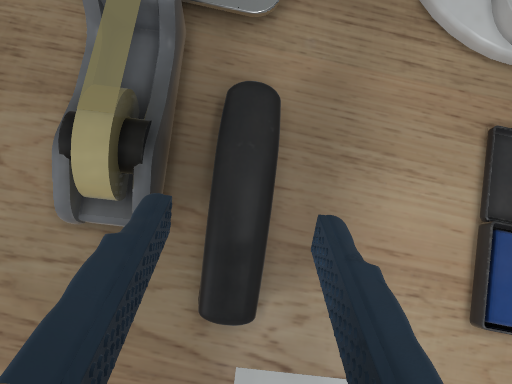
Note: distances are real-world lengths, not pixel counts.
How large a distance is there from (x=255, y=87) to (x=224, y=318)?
0.132 meters

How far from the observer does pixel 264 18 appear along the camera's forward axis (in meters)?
0.305

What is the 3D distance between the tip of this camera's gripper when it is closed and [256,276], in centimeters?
6.9

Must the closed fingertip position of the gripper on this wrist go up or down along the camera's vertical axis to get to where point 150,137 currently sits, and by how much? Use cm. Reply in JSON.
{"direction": "up", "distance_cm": 4.4}

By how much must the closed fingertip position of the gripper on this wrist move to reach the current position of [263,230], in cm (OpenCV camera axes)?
(0.9, 0.9, 5.9)

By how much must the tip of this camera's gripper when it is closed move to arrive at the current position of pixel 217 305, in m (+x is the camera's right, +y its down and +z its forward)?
(-0.016, 0.050, 0.059)

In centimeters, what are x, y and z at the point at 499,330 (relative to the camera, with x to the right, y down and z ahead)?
(15.8, 9.0, 26.4)

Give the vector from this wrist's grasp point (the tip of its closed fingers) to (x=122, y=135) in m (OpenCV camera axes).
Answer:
(-0.069, -0.044, 0.058)

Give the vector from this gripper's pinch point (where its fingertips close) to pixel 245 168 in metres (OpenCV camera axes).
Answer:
(-0.001, -0.026, 0.057)

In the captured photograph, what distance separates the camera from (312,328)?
0.271m

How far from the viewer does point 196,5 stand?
0.302 metres

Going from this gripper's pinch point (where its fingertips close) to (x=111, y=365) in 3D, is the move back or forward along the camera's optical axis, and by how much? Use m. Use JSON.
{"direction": "back", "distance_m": 0.072}

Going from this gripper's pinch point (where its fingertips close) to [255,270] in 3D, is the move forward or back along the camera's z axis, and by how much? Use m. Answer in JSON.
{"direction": "forward", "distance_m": 0.059}

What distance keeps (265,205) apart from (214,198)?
0.029 m

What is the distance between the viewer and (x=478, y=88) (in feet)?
1.014

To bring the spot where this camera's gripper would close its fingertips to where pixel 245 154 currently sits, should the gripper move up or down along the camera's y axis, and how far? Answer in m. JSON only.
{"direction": "up", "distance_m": 0.034}

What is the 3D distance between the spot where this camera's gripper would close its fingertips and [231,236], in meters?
0.058

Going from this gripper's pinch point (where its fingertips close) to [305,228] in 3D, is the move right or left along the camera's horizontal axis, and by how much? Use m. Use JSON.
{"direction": "right", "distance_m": 0.039}

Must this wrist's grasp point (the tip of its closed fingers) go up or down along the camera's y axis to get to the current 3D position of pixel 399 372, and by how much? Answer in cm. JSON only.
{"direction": "down", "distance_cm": 2.6}

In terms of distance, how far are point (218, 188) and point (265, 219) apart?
0.103 ft
